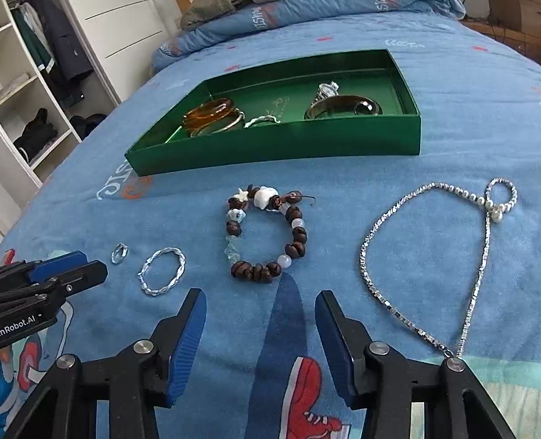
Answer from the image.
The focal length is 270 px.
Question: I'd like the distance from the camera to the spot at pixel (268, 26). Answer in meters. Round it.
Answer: 0.99 m

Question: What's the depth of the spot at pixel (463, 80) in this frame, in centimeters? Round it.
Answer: 26 cm

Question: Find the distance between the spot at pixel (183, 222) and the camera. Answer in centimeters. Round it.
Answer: 21 cm

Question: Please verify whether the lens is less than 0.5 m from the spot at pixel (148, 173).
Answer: Yes

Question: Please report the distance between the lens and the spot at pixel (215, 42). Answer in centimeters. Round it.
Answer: 110 cm

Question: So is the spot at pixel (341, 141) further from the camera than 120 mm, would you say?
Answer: Yes

